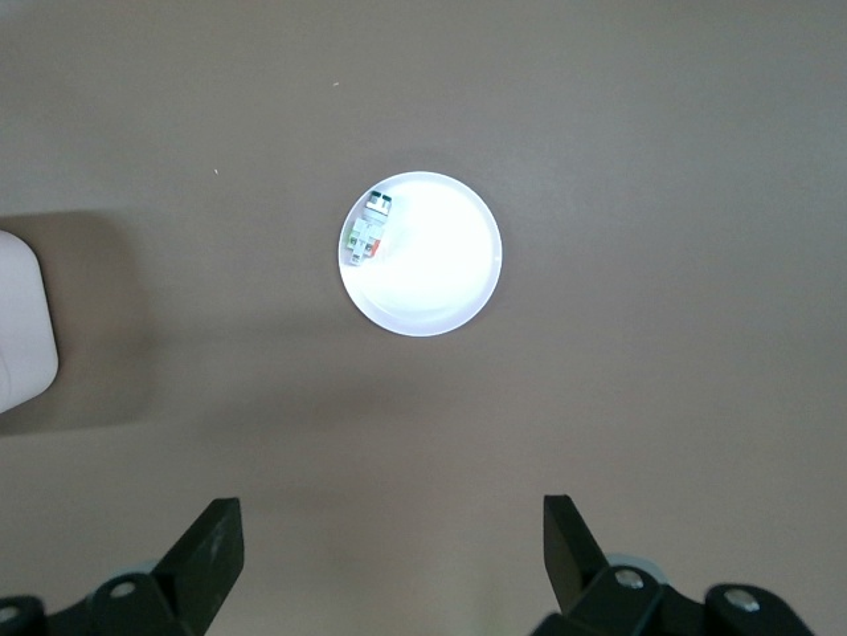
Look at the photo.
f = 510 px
Q: what depth is the plate at
[cm]
A: 59.6 centimeters
Q: For my lab report, what is the width of the plate, in cm?
A: 18.5 centimeters
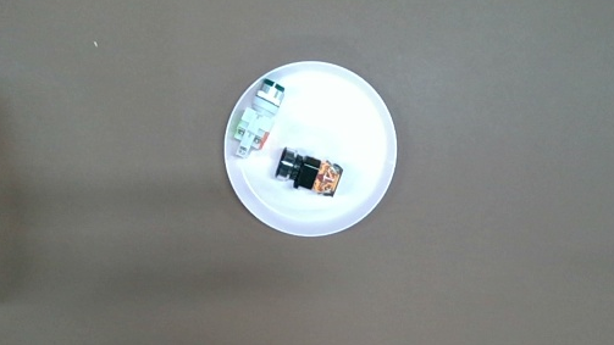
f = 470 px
Q: what depth is the plate at
[cm]
A: 51.1 centimeters
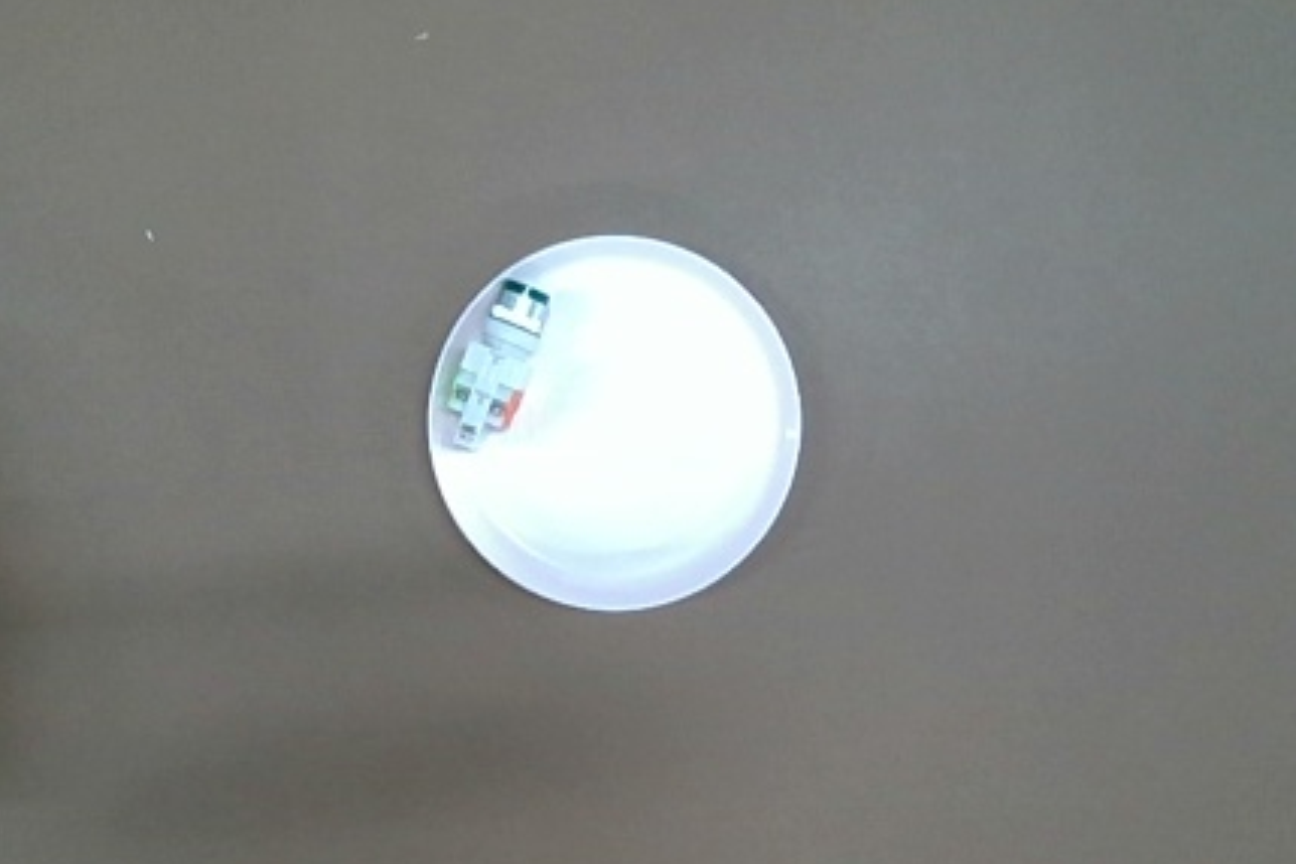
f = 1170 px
Q: what depth is the plate at
[cm]
A: 59.6 centimeters
